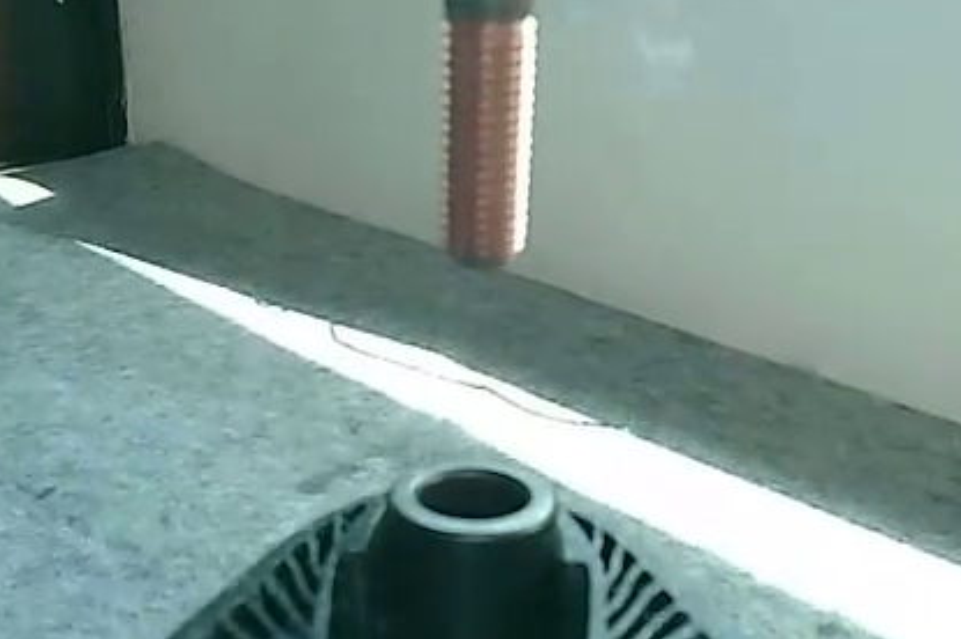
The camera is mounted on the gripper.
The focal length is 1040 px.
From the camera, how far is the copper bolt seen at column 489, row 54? 4.1 inches
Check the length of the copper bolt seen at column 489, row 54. 1.0 inches
